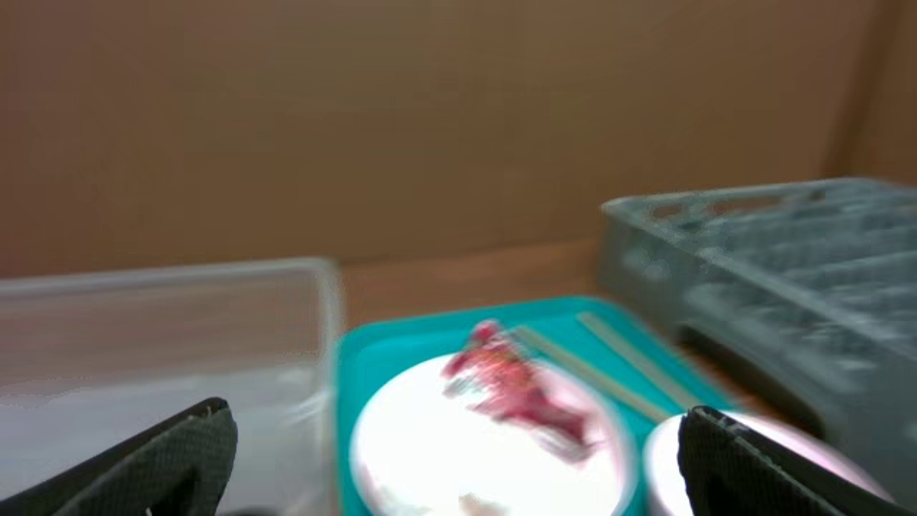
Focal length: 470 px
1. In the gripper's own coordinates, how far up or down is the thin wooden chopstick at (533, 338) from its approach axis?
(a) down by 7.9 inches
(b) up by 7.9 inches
(a) down by 7.9 inches
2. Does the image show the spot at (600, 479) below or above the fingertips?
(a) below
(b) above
(a) below
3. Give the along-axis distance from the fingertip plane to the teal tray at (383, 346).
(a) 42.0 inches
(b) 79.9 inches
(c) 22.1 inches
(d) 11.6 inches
(d) 11.6 inches
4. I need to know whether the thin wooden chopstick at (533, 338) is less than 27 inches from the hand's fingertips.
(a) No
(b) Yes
(b) Yes
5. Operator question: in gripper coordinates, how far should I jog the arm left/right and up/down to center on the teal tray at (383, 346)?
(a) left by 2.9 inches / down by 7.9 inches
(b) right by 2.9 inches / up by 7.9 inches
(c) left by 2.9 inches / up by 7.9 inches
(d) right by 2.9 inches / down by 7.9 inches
(a) left by 2.9 inches / down by 7.9 inches
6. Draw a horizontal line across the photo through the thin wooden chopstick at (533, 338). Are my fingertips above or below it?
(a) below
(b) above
(a) below
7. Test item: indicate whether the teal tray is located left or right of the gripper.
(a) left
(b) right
(a) left
